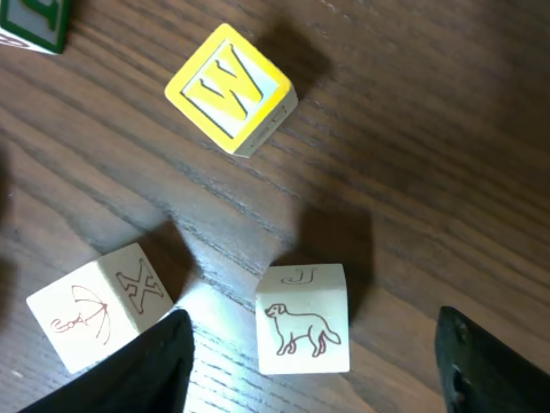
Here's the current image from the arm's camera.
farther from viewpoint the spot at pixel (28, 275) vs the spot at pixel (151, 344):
spot at pixel (28, 275)
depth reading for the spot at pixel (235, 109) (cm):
12
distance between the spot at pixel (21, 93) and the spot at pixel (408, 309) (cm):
18
